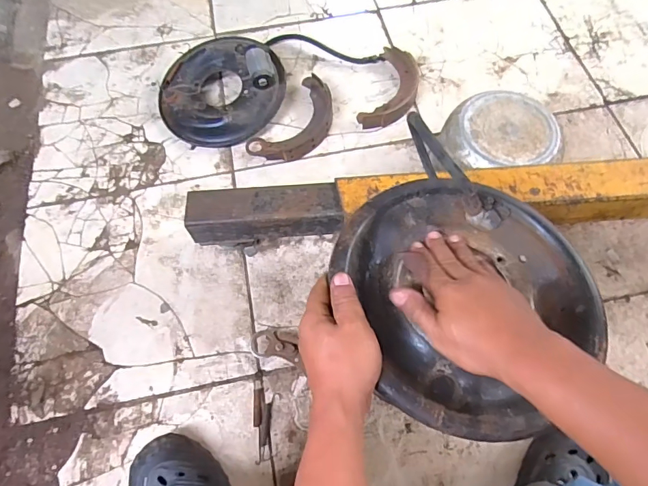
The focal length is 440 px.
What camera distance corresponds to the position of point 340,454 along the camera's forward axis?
12.13 inches

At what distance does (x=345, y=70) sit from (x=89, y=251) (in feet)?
2.116

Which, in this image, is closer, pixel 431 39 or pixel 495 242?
pixel 495 242

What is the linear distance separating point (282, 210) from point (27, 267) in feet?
1.661

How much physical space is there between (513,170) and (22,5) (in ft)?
3.860

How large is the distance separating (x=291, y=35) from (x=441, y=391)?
2.954 ft

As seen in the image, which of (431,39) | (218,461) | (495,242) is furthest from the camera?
(431,39)

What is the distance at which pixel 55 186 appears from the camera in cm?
86.2

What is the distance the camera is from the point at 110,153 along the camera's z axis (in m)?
0.893

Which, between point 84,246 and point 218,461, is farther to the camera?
point 84,246

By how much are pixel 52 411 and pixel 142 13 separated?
2.935ft

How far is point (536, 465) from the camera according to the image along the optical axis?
1.955 feet

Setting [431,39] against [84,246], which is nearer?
[84,246]

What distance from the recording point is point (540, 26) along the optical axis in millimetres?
1004

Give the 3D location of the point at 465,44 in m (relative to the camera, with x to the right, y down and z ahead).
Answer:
(0.323, -0.453, 0.991)

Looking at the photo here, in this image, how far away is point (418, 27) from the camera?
1.021 meters

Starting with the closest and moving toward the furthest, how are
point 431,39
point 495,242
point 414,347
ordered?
point 414,347, point 495,242, point 431,39

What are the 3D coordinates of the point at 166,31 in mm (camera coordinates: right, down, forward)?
(-370, -498, 1029)

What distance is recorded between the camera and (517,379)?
321 mm

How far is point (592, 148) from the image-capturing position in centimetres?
86.8

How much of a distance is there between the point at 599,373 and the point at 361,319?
0.174 metres

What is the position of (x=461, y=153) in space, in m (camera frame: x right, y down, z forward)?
(0.233, -0.151, 0.735)

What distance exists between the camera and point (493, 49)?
3.223 ft
